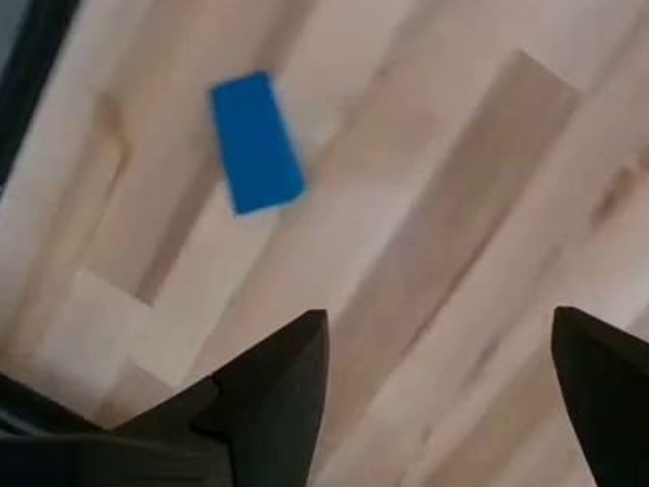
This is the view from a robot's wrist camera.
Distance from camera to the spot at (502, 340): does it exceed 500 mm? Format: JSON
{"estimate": false}
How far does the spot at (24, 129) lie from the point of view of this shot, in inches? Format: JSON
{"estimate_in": 11}
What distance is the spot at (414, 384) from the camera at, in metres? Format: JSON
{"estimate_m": 0.29}
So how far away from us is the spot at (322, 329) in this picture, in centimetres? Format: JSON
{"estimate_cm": 10}
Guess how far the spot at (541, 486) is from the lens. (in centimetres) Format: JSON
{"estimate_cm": 29}
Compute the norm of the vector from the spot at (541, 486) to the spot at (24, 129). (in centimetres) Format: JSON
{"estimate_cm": 34}
